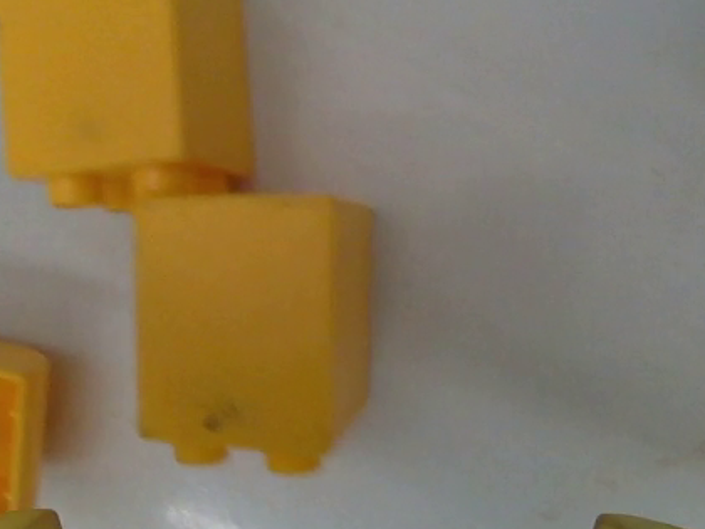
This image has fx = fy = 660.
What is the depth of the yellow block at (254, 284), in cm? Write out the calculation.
Physical size ≈ 3.7 cm
Opposite edges: (254, 197), (254, 447)
Size in the image = 447 - 197 = 250 px
Depth = focal length · physical size / size in the image = 660 · 3.7 / 250 = 9.8 cm
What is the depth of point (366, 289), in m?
0.120
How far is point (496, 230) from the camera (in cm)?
11.7
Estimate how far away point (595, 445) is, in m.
0.117
